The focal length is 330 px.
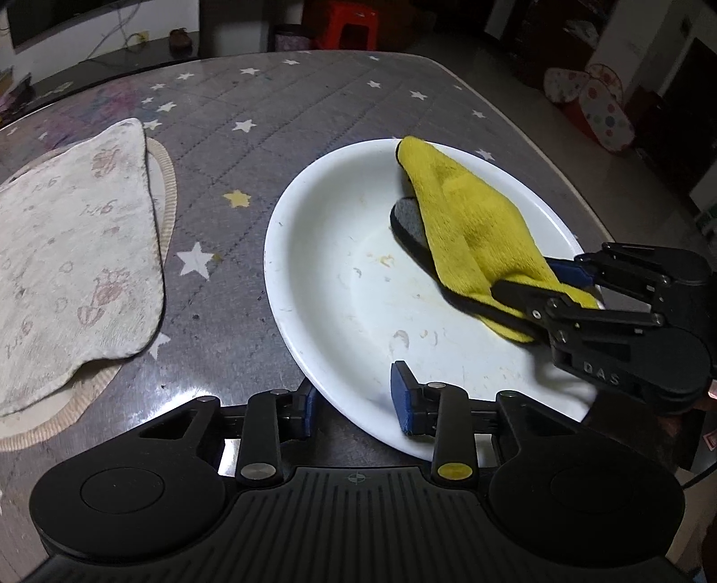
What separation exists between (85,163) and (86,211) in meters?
0.079

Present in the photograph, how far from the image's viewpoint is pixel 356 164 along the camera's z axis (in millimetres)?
218

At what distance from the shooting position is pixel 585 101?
85.62 inches

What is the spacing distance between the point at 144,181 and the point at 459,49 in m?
3.985

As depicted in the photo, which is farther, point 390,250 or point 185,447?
point 390,250

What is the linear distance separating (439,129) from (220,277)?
0.288 metres

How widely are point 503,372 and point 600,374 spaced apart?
0.070 meters

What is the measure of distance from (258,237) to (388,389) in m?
0.129

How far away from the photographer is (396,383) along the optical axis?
134mm

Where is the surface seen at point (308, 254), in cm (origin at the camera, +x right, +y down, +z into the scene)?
(-2.7, -2.3, 18.7)

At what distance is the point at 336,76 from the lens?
377 millimetres

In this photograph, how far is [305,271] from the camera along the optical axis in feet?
0.589

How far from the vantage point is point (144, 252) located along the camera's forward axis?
0.636 feet

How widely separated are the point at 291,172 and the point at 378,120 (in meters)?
0.135

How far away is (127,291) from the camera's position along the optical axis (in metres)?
0.177

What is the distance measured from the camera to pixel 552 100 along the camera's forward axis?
8.137ft

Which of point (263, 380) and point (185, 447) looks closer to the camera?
point (185, 447)

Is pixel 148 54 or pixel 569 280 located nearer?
pixel 569 280

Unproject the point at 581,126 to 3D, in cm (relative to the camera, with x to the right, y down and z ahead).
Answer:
(211.3, -158.7, 233.8)

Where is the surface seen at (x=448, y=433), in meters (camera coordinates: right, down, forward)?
(0.023, 0.035, 0.077)

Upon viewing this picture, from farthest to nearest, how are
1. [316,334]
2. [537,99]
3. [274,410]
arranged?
[537,99]
[316,334]
[274,410]

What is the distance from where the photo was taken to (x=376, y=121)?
323 millimetres

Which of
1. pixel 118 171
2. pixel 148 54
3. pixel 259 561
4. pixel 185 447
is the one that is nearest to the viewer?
pixel 259 561
